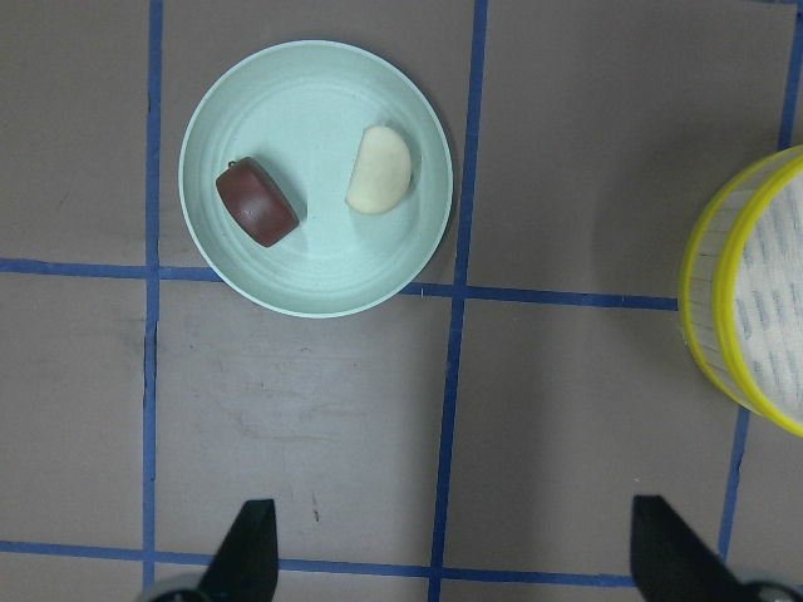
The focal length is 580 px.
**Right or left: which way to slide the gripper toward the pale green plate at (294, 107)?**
left

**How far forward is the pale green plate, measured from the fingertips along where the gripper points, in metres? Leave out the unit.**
0.301

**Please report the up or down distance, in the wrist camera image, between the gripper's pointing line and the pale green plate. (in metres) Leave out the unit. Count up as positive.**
0.176

